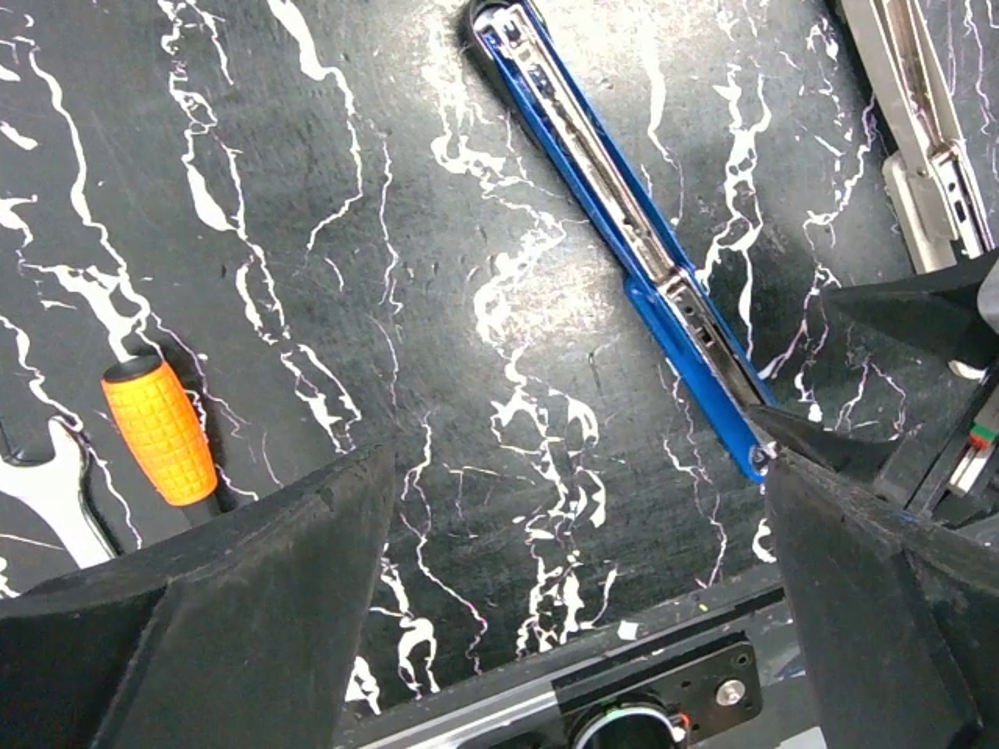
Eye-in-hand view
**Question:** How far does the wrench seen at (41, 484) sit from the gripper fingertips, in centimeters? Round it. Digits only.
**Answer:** 27

